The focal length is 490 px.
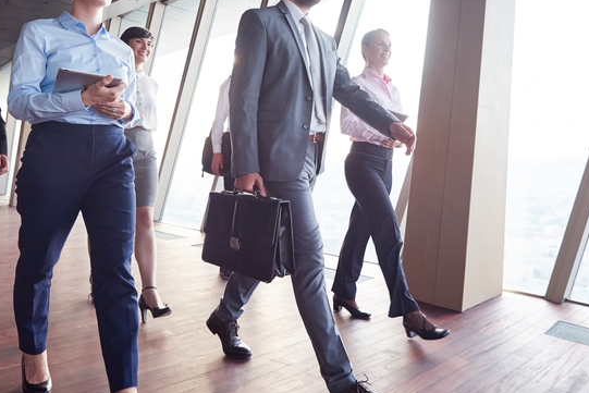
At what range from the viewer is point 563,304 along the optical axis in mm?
3446

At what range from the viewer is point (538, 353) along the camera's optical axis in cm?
245

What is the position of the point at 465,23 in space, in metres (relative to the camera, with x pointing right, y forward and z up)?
(1.16, 3.22, 1.18)

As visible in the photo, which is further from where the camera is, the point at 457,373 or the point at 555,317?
the point at 555,317

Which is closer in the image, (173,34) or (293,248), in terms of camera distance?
(293,248)

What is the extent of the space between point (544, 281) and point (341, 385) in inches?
100

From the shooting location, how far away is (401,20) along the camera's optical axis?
4.69m

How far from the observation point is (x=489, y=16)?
316 centimetres

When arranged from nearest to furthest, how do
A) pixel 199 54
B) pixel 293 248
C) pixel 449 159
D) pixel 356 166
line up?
pixel 293 248
pixel 356 166
pixel 449 159
pixel 199 54

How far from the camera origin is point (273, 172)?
168 cm

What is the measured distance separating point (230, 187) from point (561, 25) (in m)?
2.80

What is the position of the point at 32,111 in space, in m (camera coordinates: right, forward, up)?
(-0.76, 1.40, 0.25)

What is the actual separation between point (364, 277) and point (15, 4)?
25.1 ft

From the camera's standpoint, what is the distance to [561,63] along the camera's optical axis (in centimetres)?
353

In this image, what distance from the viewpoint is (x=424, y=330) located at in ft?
8.04

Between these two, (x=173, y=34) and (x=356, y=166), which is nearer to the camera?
(x=356, y=166)

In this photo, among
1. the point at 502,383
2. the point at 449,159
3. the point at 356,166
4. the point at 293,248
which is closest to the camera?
the point at 293,248

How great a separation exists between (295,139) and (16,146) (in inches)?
472

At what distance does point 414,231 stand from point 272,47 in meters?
2.14

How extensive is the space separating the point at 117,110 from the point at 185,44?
733 cm

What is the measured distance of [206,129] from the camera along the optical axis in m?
6.14

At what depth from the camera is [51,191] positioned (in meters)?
1.46

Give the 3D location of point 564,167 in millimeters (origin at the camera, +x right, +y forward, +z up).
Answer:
(1928, 3516, 225)
